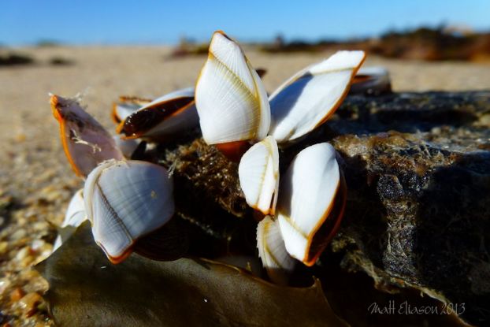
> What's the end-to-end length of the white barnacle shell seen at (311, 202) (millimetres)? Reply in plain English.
The actual length of the white barnacle shell seen at (311, 202) is close to 29 mm.
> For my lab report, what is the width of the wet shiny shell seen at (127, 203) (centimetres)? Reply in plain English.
The real width of the wet shiny shell seen at (127, 203) is roughly 2.3 cm.
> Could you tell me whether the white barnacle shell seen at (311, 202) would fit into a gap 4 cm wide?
Yes.
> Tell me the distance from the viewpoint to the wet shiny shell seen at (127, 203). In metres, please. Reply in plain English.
Along the camera's viewing axis, the wet shiny shell seen at (127, 203) is 0.147 m out.
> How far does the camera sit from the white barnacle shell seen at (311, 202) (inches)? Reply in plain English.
The z-distance from the camera to the white barnacle shell seen at (311, 202) is 5.4 in.
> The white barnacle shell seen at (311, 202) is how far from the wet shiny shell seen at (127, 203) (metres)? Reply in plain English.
The Euclidean distance from the wet shiny shell seen at (127, 203) to the white barnacle shell seen at (311, 202) measures 0.047 m.
